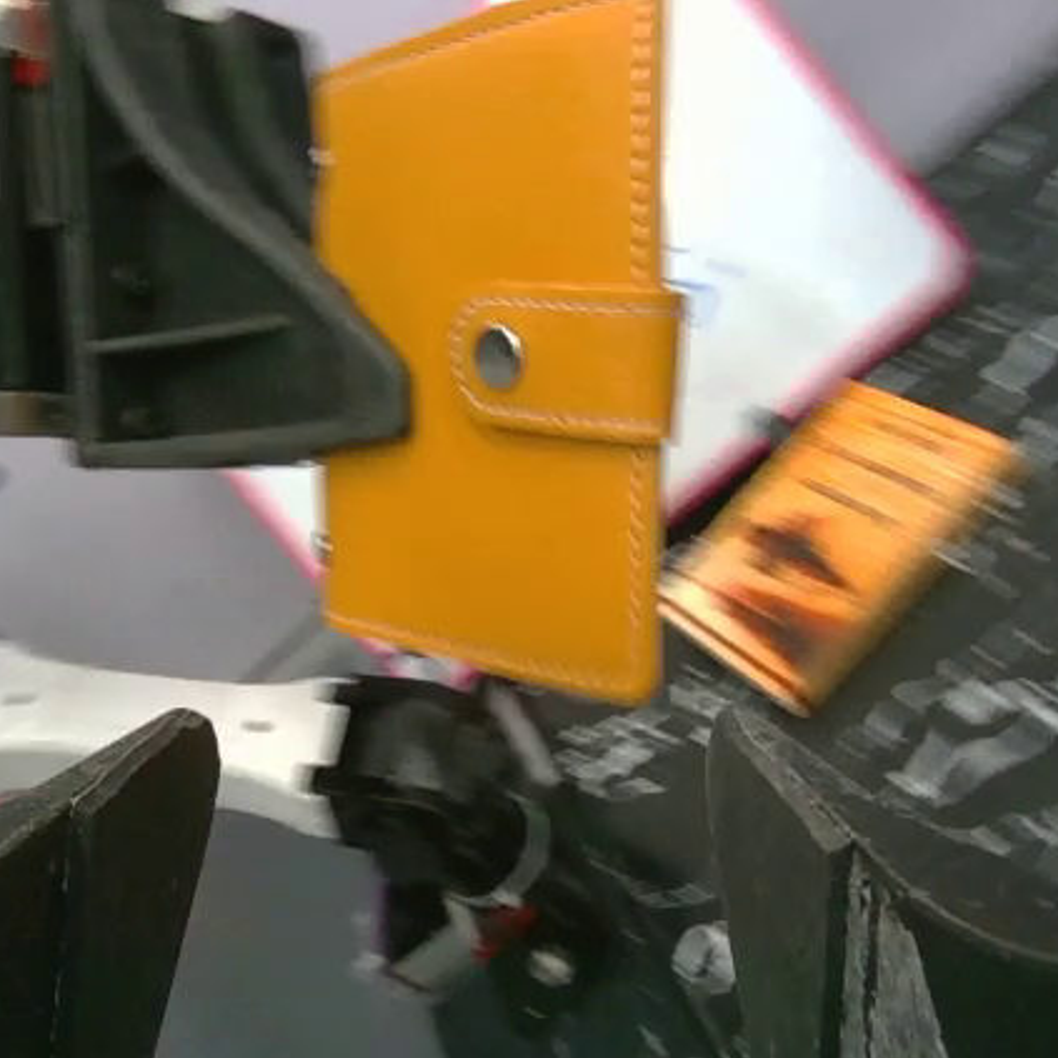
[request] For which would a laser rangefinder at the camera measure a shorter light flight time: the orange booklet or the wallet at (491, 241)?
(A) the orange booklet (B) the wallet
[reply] B
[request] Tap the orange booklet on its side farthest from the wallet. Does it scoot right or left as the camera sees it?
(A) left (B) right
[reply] A
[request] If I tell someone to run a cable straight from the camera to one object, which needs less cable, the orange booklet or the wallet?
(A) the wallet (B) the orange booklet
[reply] A
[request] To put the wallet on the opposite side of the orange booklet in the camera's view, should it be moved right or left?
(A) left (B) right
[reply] B
